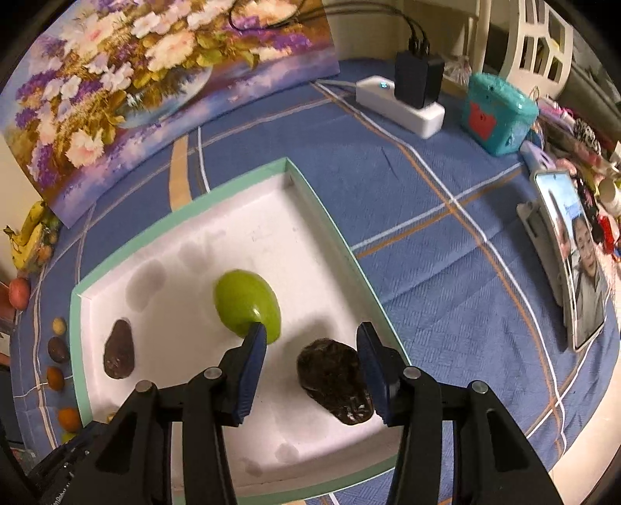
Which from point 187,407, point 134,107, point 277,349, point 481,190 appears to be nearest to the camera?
point 187,407

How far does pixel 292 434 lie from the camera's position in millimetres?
127

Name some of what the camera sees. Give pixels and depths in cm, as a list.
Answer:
- dark wrinkled fruit [333,379]: 10.5 cm

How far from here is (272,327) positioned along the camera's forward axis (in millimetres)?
137

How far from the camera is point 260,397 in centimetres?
14.0

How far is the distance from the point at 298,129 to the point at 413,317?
0.749 ft

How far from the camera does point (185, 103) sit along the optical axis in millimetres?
256

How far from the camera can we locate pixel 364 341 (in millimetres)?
102

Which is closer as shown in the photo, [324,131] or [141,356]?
[141,356]

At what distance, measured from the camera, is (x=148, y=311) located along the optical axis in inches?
7.01

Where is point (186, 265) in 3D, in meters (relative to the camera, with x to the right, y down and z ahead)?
(-0.108, -0.001, 0.190)

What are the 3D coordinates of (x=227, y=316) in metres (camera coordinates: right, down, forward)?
(-0.049, 0.030, 0.136)

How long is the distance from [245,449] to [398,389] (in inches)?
4.91

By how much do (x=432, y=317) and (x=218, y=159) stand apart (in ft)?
0.86

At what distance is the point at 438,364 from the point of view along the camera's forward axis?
0.13m

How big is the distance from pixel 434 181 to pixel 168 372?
0.28 metres

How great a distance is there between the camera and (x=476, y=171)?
0.19 metres

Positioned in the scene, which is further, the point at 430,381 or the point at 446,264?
the point at 446,264
